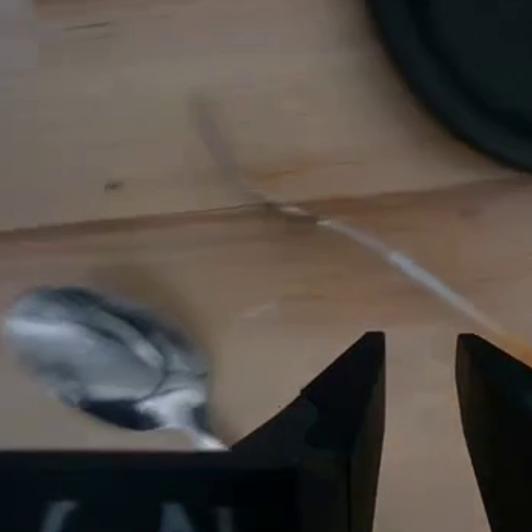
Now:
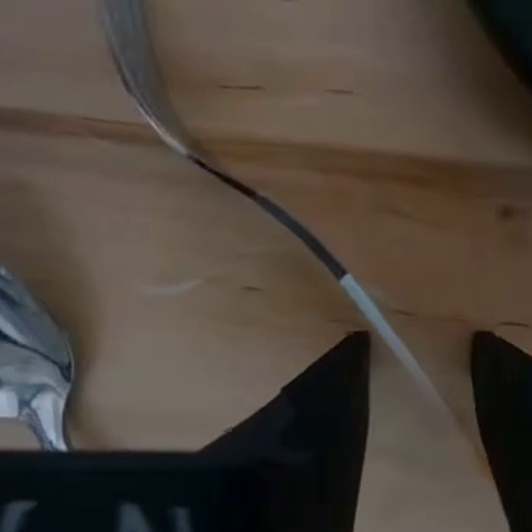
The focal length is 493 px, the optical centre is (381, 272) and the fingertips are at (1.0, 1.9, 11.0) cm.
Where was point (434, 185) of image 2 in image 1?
[416, 207]
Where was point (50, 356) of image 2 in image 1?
[193, 372]
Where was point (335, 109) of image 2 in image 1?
[345, 174]
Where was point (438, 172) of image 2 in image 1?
[417, 198]
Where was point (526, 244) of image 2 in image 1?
[479, 230]
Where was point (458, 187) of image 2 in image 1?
[431, 204]
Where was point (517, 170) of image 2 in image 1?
[464, 185]
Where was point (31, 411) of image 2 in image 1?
[178, 415]
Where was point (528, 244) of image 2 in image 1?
[480, 230]
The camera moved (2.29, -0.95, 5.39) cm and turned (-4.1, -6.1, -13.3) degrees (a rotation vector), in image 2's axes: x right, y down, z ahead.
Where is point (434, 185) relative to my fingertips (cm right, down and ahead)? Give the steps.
In image 1: (416, 207)
Lens distortion: small
Without the rotation = (416, 207) rotated by (4.1, 6.1, 13.3) degrees = (488, 186)
Parallax in x = 488 - 434 = 54 px
Pixels from centre = 488 - 381 = 107 px
Depth = (focal length × move right - pixels from centre × move ahead) / parallax = (493 × 2.29 - 107 × 5.39) / 54 = (1128.97 - 576.73) / 54 = 552.24 / 54 = 10.2 cm
Right of the camera = (x - centre x) × depth / focal length = (434 - 381) × 10.2 / 493 = 1.1 cm
Down from the camera = (y - centre y) × depth / focal length = (185 - 272) × 10.2 / 493 = -1.8 cm
Offset = (right, down, depth) - fingertips = (1.1, -1.8, 10.2) - (1.0, 1.9, 11.0) = (0.1, -3.7, -0.8) cm
Between the fingers? no
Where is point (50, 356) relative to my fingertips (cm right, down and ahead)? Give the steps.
In image 1: (193, 372)
Lens distortion: small
Without the rotation = (193, 372) rotated by (4.1, 6.1, 13.3) degrees = (239, 295)
Parallax in x = 239 - 50 = 189 px
Pixels from centre = 239 - 381 = -142 px
Depth = (focal length × move right - pixels from centre × move ahead) / parallax = (493 × 2.29 - (-142) × 5.39) / 189 = (1128.97 - (-765.38)) / 189 = 1894.35 / 189 = 10.0 cm
Right of the camera = (x - centre x) × depth / focal length = (50 - 381) × 10.0 / 493 = -6.7 cm
Down from the camera = (y - centre y) × depth / focal length = (356 - 272) × 10.0 / 493 = 1.7 cm
Offset = (right, down, depth) - fingertips = (-6.7, 1.7, 10.0) - (1.0, 1.9, 11.0) = (-7.7, -0.2, -1.0) cm
Between the fingers? no
